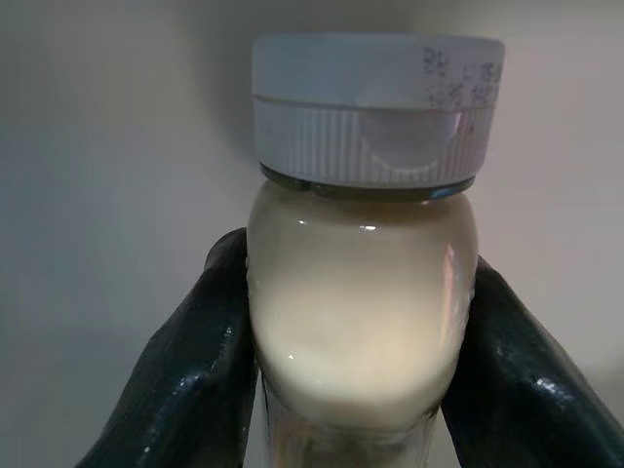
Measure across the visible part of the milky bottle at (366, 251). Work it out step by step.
Real span ≈ 3.9 cm
Opposite edges: (249, 248), (477, 254)
Span in the image = √((477 - 249)² + (254 - 248)²) = 228 px
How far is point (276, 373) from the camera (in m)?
0.062
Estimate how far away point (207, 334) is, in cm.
5.9
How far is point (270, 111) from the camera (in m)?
0.059
